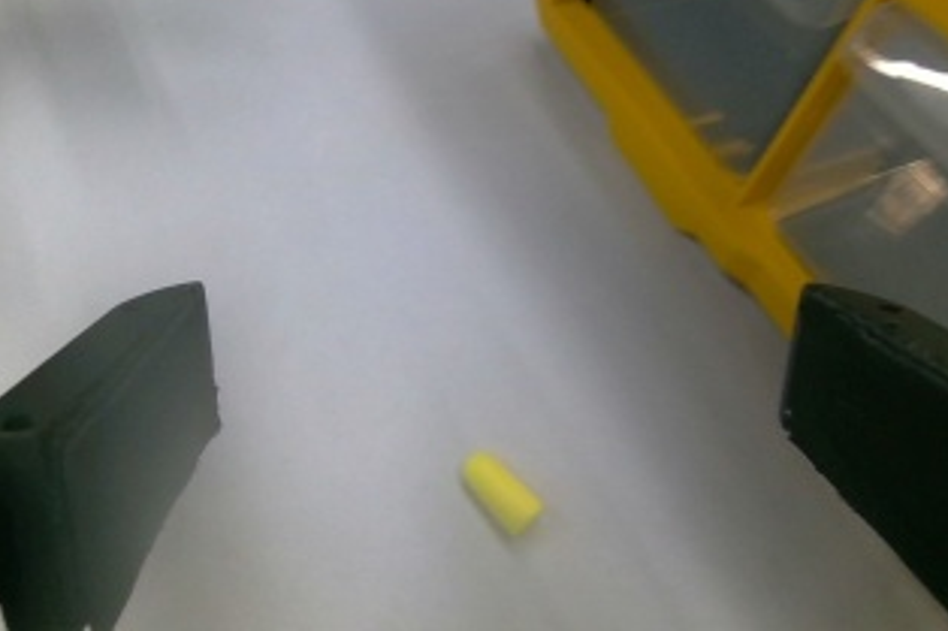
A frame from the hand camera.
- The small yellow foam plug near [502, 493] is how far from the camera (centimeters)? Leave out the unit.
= 18.1
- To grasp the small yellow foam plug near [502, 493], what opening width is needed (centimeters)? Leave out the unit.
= 1.4
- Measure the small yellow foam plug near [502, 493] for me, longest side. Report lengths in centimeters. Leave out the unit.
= 2.6
